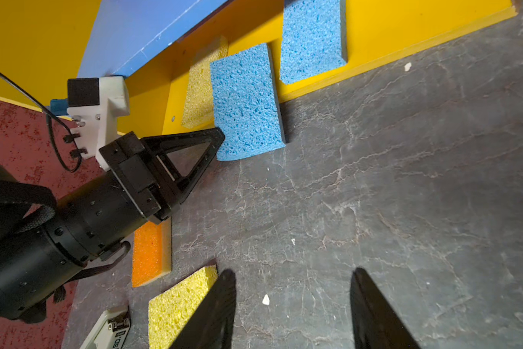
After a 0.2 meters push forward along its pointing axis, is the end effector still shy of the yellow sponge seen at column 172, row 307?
No.
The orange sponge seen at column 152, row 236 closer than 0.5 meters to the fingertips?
Yes.
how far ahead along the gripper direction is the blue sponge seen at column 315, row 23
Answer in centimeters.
Approximately 23.1 centimeters.
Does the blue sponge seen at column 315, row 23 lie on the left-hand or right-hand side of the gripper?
Right.
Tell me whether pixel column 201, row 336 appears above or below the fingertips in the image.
Below.
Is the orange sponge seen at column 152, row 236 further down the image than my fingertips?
No.
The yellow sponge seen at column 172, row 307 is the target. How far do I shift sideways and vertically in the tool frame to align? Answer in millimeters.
Left: 138 millimeters, down: 214 millimeters.
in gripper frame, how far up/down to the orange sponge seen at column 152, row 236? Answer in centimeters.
Down: 18.9 centimeters.
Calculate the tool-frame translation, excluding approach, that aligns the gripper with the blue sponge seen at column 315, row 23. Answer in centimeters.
Right: 2.6 centimeters, up: 6.8 centimeters.
